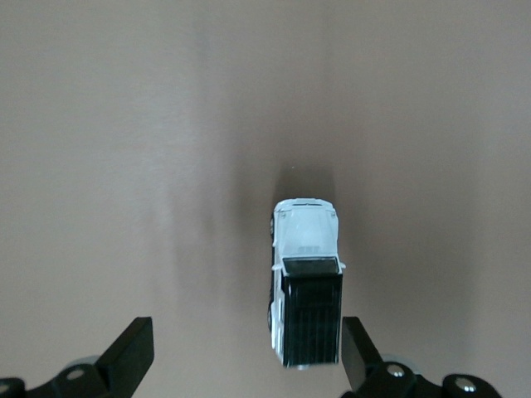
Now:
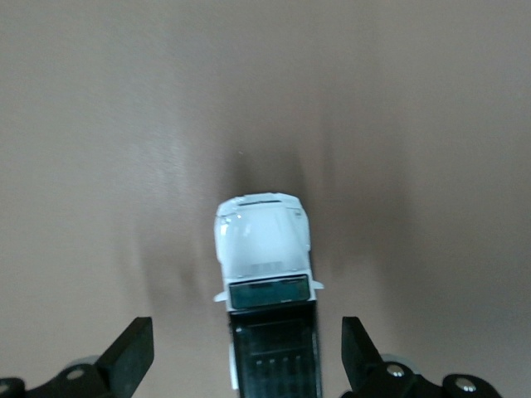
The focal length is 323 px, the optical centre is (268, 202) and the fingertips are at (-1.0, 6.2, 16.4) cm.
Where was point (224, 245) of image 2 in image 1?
[280, 231]
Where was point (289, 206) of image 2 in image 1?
[327, 209]
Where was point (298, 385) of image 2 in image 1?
[324, 330]
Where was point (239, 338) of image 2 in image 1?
[289, 294]
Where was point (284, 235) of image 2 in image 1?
[323, 228]
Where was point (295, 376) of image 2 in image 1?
[324, 323]
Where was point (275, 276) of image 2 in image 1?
[314, 256]
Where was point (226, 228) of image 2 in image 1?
[283, 220]
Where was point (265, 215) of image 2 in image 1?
[310, 214]
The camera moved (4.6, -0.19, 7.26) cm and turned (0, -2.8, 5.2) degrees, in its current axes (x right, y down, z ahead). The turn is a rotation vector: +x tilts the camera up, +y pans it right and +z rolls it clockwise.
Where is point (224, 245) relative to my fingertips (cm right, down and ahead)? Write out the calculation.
Same point in image 1: (280, 231)
Lens distortion: small
Without the rotation = (280, 231) rotated by (0, 2.8, -5.2) degrees = (298, 229)
Disparity in x = 298 - 224 = 74 px
Pixels from centre = 298 - 268 = 30 px
Depth = (focal length · move right - pixels from centre · move ahead) / disparity = (323 · 4.6 - 30 · 7.26) / 74 = (1485.8 - 217.8) / 74 = 1268 / 74 = 17.1 cm
Right of the camera = (x - centre x) · depth / focal length = (224 - 268) · 17.1 / 323 = -2.3 cm
Down from the camera = (y - centre y) · depth / focal length = (245 - 202) · 17.1 / 323 = 2.3 cm
From the fingertips = (right, down, depth) - fingertips = (-2.3, 2.3, 17.1) - (-1.0, 6.2, 16.4) = (-1.3, -3.9, 0.7) cm
Between the fingers? no
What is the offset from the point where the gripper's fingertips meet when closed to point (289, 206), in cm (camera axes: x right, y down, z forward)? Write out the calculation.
Same point in image 1: (327, 209)
Lens distortion: small
Without the rotation = (327, 209) rotated by (0, 2.8, -5.2) degrees = (344, 203)
Disparity in x = 344 - 289 = 55 px
Pixels from centre = 344 - 268 = 76 px
Depth = (focal length · move right - pixels from centre · move ahead) / disparity = (323 · 4.6 - 76 · 7.26) / 55 = (1485.8 - 551.76) / 55 = 934.04 / 55 = 17.0 cm
Right of the camera = (x - centre x) · depth / focal length = (289 - 268) · 17.0 / 323 = 1.1 cm
Down from the camera = (y - centre y) · depth / focal length = (206 - 202) · 17.0 / 323 = 0.2 cm
From the fingertips = (right, down, depth) - fingertips = (1.1, 0.2, 17.0) - (-1.0, 6.2, 16.4) = (2.1, -6.0, 0.6) cm
Between the fingers? no
